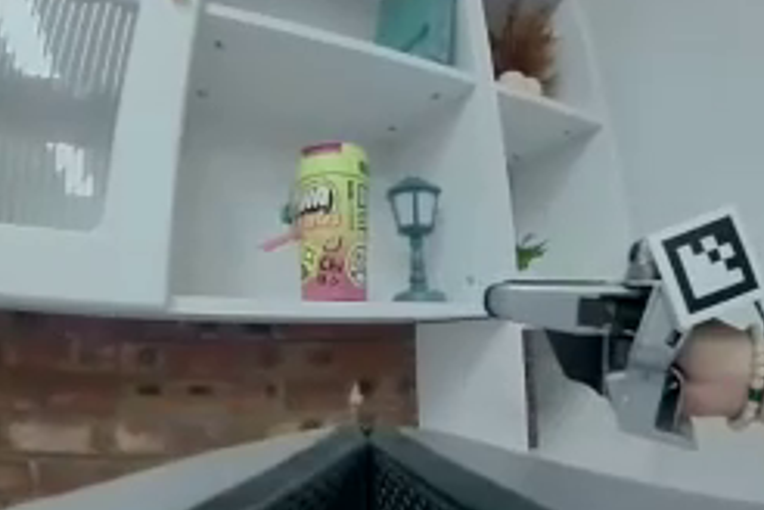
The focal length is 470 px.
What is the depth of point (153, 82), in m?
0.42
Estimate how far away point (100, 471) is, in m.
0.56
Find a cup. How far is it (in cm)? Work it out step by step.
Position in the image: (327, 225)
Edge pixels: (329, 144), (329, 300)
Size in pixels = 300 - 144 = 156 px
Actual size: about 16.7 cm
Depth = focal length * actual size / size in pixels = 470 * 16.7 / 156 = 50.3 cm
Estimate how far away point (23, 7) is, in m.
0.38
